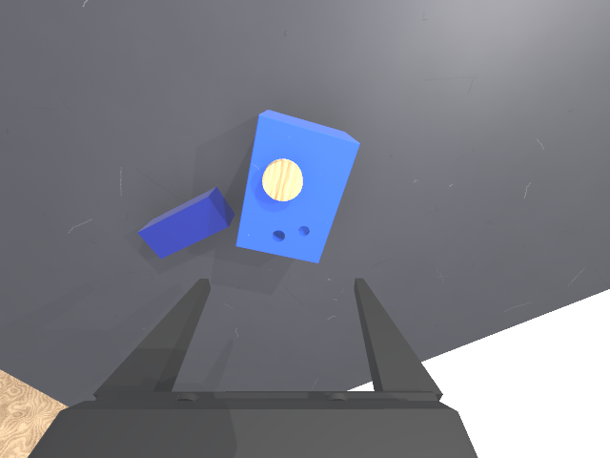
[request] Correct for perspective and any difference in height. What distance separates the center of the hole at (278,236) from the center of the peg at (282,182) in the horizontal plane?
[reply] 4.0 cm.
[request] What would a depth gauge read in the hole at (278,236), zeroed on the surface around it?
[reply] 1.2 cm.
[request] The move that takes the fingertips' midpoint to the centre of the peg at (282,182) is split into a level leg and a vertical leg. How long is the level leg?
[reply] 2.5 cm.
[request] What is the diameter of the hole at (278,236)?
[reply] 0.9 cm.
